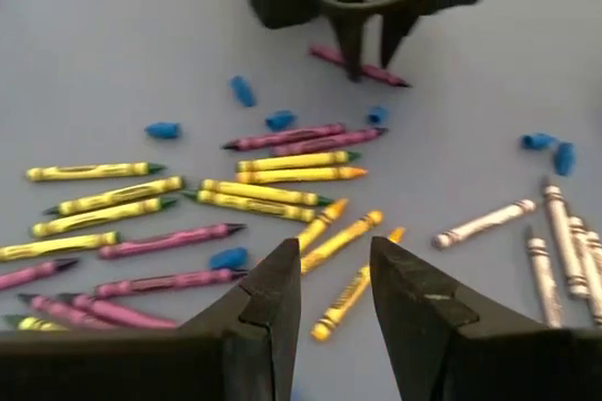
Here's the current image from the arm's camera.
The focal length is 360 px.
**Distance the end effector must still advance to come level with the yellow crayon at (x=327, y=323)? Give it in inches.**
3.1 in

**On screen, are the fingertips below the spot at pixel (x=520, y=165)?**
Yep

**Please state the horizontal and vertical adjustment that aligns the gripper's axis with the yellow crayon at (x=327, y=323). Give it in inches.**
Right 0.2 in, then down 3.5 in

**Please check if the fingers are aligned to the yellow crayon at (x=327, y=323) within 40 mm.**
Nope

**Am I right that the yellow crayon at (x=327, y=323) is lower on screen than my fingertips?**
Yep

